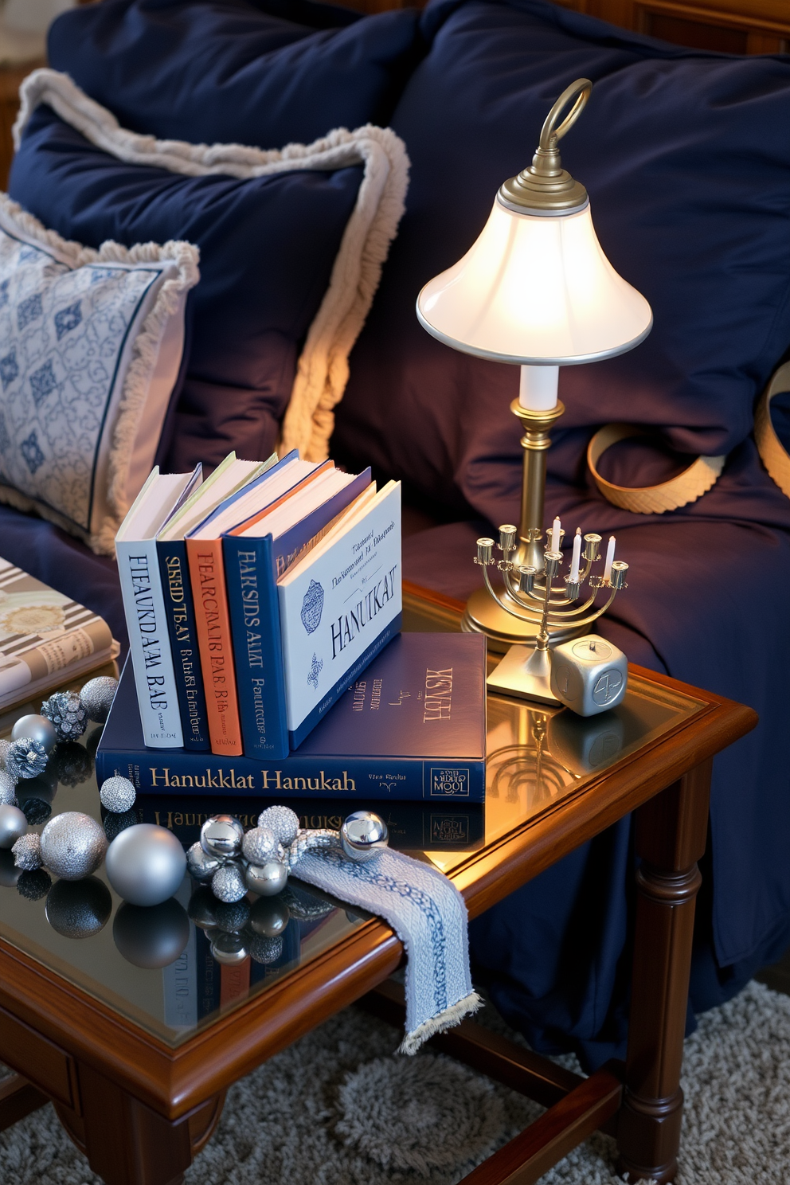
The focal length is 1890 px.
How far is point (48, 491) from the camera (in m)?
2.108
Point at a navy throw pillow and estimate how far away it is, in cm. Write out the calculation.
Location: (233, 283)
Opposite edges: (45, 106), (294, 372)
Size in pixels = sqrt((294 - 45)^2 + (372 - 106)^2) = 364 px
Physical size: about 41.9 cm
Depth = focal length * physical size / size in pixels = 1890 * 41.9 / 364 = 217.6 cm
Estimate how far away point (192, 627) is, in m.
1.486
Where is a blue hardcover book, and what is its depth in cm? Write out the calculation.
Location: (352, 737)
Opposite edges: (96, 772), (483, 713)
Size in pixels = sqrt((483 - 96)^2 + (772 - 713)^2) = 391 px
Physical size: about 31.8 cm
Depth = focal length * physical size / size in pixels = 1890 * 31.8 / 391 = 153.7 cm
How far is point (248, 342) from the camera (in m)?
2.168
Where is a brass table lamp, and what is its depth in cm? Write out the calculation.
Location: (535, 330)
Opposite edges: (531, 694), (573, 83)
Size in pixels = sqrt((573 - 531)^2 + (694 - 83)^2) = 612 px
Physical size: about 54.6 cm
Depth = focal length * physical size / size in pixels = 1890 * 54.6 / 612 = 168.6 cm
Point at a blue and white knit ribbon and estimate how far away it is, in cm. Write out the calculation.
Location: (413, 925)
Opposite edges: (335, 847), (466, 1013)
Size in pixels = sqrt((466 - 335)^2 + (1013 - 847)^2) = 211 px
Physical size: about 16.1 cm
Depth = focal length * physical size / size in pixels = 1890 * 16.1 / 211 = 144.2 cm
